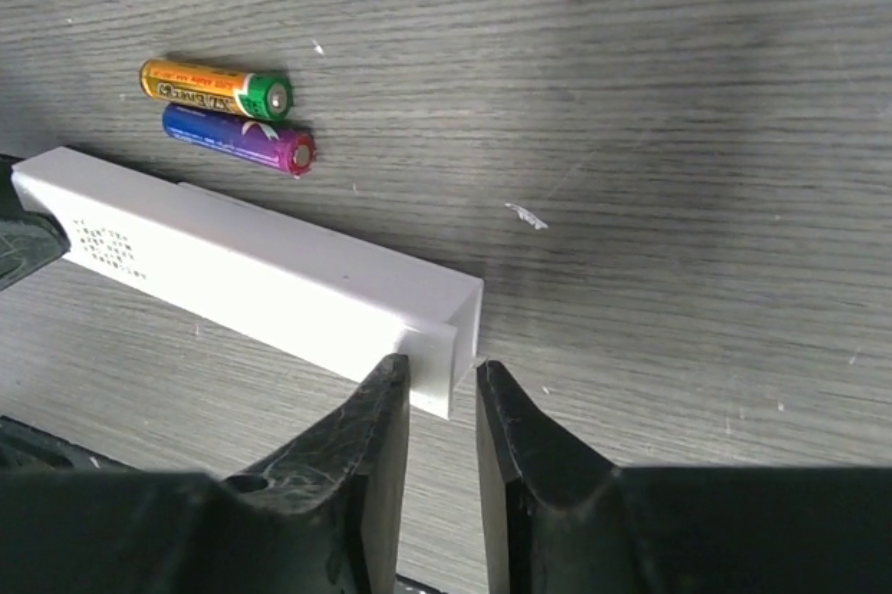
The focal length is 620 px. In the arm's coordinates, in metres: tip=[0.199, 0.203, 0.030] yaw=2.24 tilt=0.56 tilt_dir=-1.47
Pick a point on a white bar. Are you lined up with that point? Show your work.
White bar: at (331, 297)
Where the gripper would land: (441, 370)
Error right in the picture ~ -0.028 m
Error up in the picture ~ 0.015 m
Picture right, in the arm's axes = (cos(yaw), sin(yaw)) = (cos(2.24), sin(2.24)) = (-0.620, 0.784)
Picture up, in the arm's axes = (-sin(yaw), cos(yaw)) = (-0.784, -0.620)
Move = error right * picture right + error up * picture up = -0.028 * (-0.620, 0.784) + 0.015 * (-0.784, -0.620) = (0.006, -0.031) m
New position = tip + move = (0.199, 0.203) + (0.006, -0.031) = (0.205, 0.172) m
Length of the move = sqrt(0.006**2 + (-0.031)**2) = 0.032 m
Lined up (within 0.02 m)? 0.032 >= 0.02, so no
